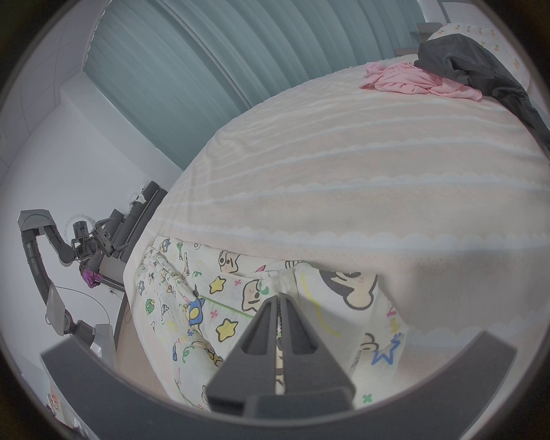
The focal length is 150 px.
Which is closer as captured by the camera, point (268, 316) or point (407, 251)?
point (268, 316)

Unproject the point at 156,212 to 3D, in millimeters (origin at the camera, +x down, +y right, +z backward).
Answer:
(-44, -709, -749)

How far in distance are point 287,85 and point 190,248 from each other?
1.38 metres

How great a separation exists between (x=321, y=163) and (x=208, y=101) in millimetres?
1611

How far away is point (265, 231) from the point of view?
19.4 centimetres

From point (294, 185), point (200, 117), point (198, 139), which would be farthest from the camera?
point (198, 139)

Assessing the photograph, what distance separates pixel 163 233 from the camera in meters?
0.45

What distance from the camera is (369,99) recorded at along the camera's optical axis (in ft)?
0.84

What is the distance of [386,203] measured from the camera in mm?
132

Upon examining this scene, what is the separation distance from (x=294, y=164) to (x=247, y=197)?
0.10 m

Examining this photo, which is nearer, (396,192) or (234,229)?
(396,192)

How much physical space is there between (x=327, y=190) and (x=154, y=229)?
0.72 meters

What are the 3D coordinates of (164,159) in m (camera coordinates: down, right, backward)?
(-0.935, -1.709, -1.880)

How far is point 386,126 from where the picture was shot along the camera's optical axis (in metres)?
0.19

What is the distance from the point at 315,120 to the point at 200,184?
41.3cm

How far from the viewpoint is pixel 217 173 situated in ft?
1.47

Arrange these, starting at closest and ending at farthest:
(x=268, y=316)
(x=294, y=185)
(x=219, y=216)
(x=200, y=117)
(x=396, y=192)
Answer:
(x=268, y=316)
(x=396, y=192)
(x=294, y=185)
(x=219, y=216)
(x=200, y=117)

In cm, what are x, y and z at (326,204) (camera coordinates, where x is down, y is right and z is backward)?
(-1.9, 6.2, -17.1)

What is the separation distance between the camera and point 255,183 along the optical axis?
0.929ft

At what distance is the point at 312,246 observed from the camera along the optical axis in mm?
151

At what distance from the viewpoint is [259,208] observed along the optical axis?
229 millimetres

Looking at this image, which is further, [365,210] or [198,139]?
[198,139]

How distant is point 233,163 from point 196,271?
327mm
